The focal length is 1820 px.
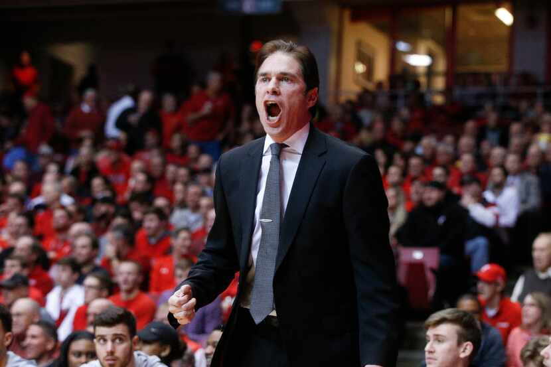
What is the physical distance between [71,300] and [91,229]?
3.82m

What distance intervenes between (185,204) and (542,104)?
10788 millimetres

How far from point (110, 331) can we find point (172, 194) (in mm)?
12564

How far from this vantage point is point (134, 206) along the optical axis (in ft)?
68.5

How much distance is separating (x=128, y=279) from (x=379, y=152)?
8.41 meters

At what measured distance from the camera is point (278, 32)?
38125 millimetres

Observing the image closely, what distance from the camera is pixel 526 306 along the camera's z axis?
1289 cm

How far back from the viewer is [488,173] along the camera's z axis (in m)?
21.9

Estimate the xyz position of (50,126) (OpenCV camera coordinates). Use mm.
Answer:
(-3497, -888, 28281)

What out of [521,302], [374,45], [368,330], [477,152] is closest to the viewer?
[368,330]

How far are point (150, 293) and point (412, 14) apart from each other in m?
20.0

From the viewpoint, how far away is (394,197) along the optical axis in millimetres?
19281

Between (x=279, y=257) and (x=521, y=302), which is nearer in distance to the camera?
(x=279, y=257)

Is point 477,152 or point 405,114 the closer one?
point 477,152

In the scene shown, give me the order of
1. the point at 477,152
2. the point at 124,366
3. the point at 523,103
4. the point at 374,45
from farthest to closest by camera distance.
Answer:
the point at 374,45 → the point at 523,103 → the point at 477,152 → the point at 124,366

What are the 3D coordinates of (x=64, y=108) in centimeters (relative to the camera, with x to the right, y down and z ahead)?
(-402, -143, 3456)

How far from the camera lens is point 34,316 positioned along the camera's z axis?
1366cm

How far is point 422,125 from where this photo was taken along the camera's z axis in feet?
91.5

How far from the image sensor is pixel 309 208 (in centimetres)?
568

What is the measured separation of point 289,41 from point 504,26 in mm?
28092

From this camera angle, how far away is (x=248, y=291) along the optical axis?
5.86 metres

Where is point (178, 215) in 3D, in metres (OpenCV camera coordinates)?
(-1.08, 0.35, 20.12)

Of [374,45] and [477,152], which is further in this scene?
[374,45]
